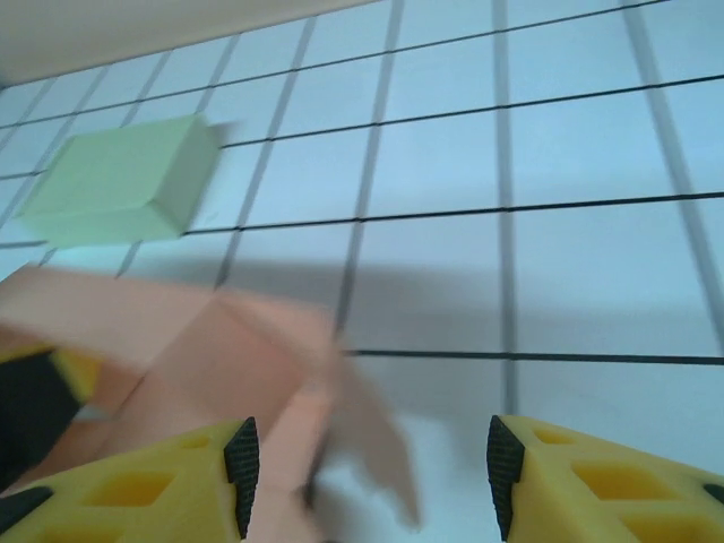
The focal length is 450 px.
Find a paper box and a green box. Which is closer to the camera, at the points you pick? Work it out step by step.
Paper box: pixel (195, 356), depth ≈ 14.9 cm
Green box: pixel (119, 186), depth ≈ 35.7 cm
Compare the depths: 14.9 < 35.7
Answer: paper box
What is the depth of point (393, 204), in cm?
31.9
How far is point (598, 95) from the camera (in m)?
0.32
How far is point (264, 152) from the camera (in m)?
0.39
